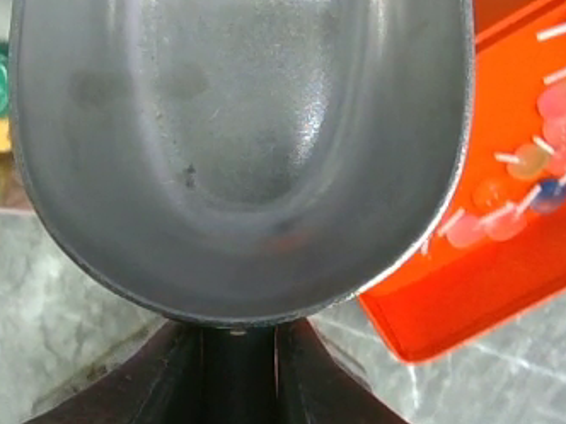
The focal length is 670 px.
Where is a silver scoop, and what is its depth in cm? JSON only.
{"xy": [244, 77], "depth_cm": 13.4}
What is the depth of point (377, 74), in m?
0.13
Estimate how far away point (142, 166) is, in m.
0.13
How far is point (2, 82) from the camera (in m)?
0.26
